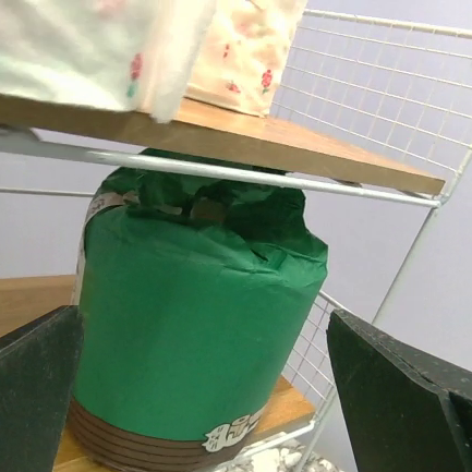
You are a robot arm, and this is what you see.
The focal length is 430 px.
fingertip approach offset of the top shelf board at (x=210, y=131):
0.8 in
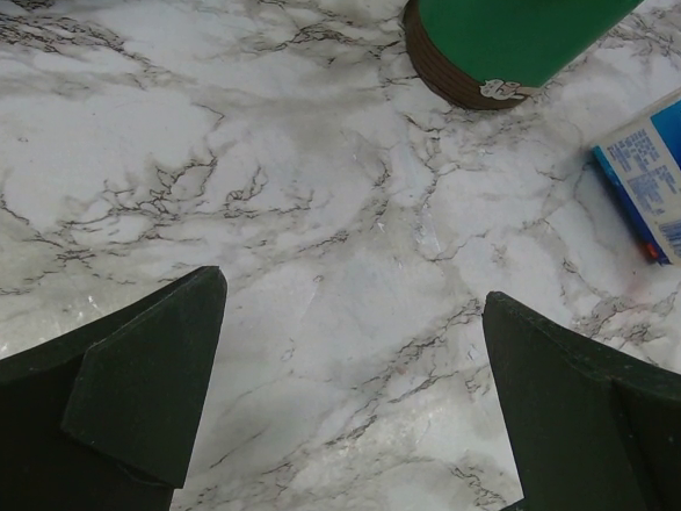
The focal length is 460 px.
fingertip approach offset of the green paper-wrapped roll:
7.3 in
